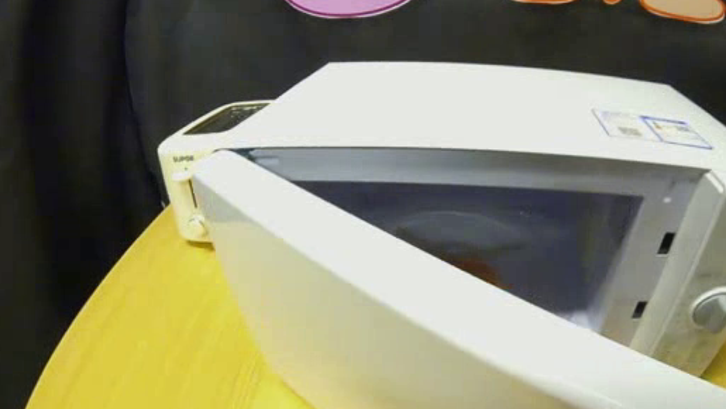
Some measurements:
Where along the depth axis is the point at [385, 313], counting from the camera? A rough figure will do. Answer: 6 in
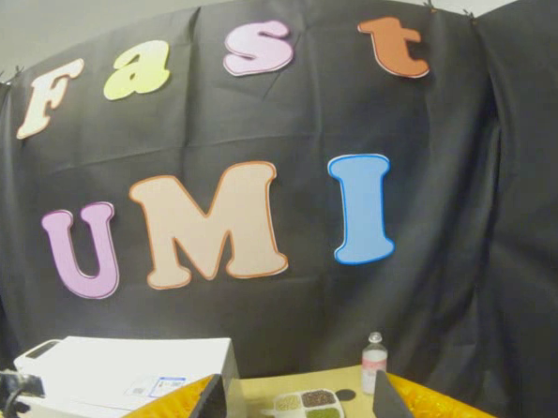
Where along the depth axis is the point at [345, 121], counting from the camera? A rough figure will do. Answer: 28 in
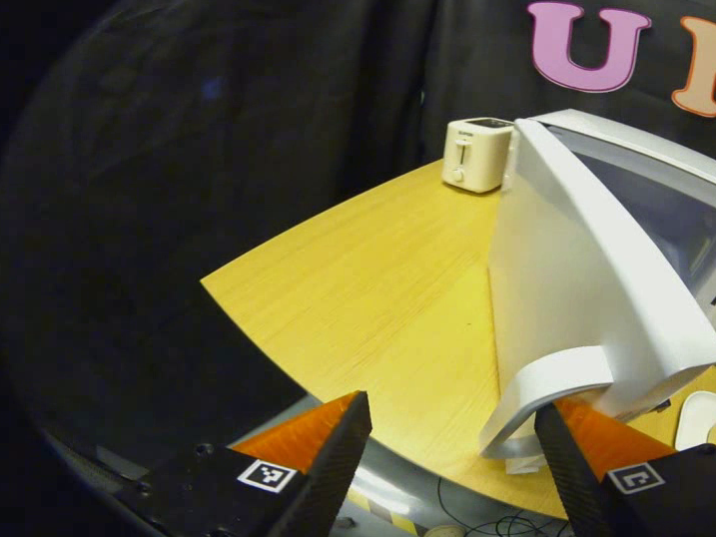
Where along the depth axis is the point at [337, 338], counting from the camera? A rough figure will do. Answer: 14 in
